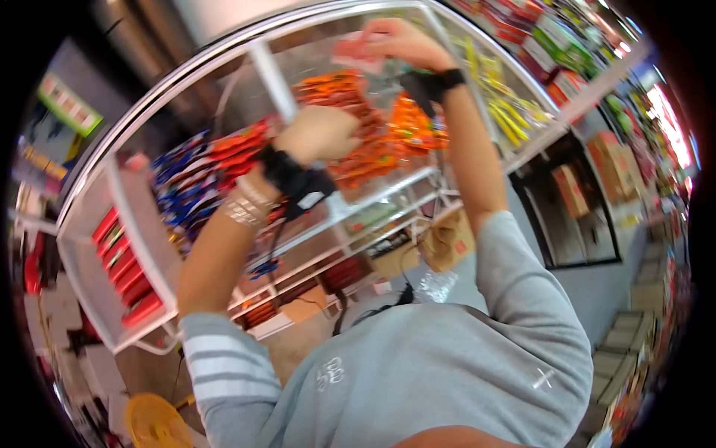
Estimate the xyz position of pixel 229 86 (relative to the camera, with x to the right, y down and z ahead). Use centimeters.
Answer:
(-22.8, -26.0, 30.4)

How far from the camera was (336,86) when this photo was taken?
336mm

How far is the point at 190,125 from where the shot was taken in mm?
340

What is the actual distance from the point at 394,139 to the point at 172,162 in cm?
40.8

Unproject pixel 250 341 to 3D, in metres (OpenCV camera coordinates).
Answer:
(-0.135, 0.140, 0.245)

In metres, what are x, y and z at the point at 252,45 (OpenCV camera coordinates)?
(-0.142, -0.254, 0.212)

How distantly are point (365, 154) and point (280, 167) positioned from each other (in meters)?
0.225

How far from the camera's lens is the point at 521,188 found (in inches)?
54.23

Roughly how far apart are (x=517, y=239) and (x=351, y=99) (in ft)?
1.118

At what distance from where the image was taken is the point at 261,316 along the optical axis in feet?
3.114

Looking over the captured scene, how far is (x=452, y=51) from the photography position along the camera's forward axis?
0.280m

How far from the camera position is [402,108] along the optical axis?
1.327ft

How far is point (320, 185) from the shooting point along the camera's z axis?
0.253 m

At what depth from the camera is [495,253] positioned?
0.246 meters

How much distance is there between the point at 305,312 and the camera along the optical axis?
1.159 meters
